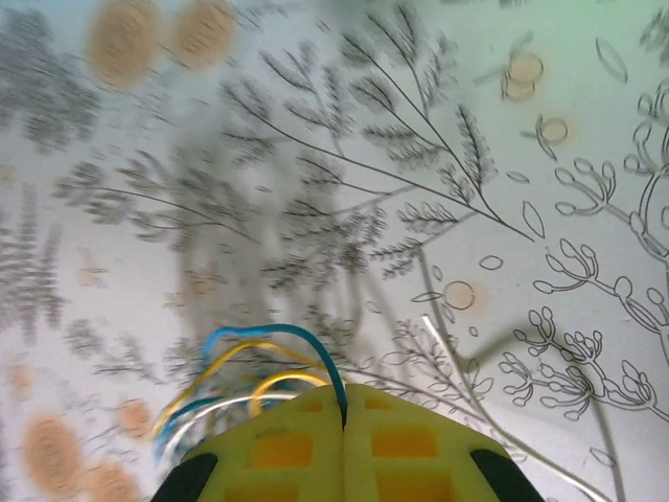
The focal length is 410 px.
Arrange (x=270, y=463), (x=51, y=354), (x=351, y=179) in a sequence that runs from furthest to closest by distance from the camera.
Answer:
1. (x=51, y=354)
2. (x=351, y=179)
3. (x=270, y=463)

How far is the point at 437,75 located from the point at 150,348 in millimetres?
152

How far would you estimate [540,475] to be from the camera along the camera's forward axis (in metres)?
0.119

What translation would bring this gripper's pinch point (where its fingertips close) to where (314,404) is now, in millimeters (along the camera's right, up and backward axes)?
(-6, 5, 13)

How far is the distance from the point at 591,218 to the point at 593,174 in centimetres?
1.2

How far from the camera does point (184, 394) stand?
0.537ft

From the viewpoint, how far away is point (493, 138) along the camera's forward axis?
0.401ft

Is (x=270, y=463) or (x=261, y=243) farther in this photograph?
(x=261, y=243)

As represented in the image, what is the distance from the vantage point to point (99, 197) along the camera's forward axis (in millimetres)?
178

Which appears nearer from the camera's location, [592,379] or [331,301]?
[592,379]

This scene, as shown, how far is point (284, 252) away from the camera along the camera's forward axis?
5.79 inches

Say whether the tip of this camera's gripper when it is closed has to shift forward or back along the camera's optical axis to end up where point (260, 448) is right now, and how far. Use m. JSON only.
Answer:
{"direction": "back", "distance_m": 0.024}

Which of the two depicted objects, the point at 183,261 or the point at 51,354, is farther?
the point at 51,354

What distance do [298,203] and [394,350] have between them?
6.0cm

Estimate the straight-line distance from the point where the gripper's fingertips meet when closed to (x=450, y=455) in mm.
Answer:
35

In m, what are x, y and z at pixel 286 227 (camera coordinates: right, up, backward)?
(-0.018, 0.008, -0.147)

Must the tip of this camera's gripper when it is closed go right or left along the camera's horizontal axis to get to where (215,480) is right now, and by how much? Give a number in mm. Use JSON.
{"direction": "left", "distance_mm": 18}

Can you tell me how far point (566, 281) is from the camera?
116mm

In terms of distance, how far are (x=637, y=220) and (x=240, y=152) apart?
0.422 ft

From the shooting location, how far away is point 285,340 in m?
0.147

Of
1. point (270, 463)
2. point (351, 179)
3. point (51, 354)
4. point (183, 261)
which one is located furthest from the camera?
point (51, 354)

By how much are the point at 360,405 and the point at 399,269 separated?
6.1 cm

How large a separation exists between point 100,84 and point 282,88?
0.091 m

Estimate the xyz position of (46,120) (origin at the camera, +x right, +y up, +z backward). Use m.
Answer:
(-0.137, 0.061, -0.190)

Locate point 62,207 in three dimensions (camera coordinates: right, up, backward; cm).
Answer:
(-12.7, 2.0, -18.7)

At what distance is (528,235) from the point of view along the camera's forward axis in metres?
0.119

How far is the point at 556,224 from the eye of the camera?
0.117 m
